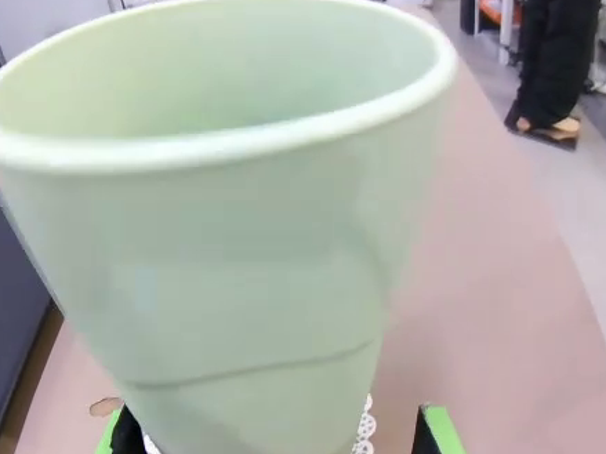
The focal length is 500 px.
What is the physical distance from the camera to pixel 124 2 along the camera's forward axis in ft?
11.531

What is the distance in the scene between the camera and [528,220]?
27.4cm

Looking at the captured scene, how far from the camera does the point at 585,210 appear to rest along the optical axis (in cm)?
158.6

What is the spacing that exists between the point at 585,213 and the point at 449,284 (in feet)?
5.338

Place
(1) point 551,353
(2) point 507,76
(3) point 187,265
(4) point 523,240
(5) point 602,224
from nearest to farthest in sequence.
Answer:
1. (3) point 187,265
2. (1) point 551,353
3. (4) point 523,240
4. (5) point 602,224
5. (2) point 507,76

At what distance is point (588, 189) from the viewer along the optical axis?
1.675m

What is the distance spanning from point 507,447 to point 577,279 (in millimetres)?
108

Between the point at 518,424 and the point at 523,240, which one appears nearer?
the point at 518,424

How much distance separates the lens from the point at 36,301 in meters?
0.251

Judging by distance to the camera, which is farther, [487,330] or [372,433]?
[487,330]

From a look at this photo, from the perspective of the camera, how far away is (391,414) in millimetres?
191

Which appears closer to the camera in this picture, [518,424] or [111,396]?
[518,424]

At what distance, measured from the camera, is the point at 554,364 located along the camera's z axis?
199 millimetres

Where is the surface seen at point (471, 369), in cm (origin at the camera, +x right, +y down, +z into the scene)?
(7.4, 6.0, 20.4)

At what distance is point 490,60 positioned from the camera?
2605 millimetres

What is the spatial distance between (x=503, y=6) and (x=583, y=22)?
33.85 inches

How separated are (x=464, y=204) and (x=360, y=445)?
0.164m

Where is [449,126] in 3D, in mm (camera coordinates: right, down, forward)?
(110, -77, 362)

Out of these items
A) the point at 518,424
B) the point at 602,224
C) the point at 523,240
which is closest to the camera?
the point at 518,424

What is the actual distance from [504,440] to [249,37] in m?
0.171

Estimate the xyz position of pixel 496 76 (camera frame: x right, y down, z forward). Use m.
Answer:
(1.009, -0.801, 2.425)

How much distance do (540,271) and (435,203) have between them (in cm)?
7.7

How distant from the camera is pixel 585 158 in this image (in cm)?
183.3
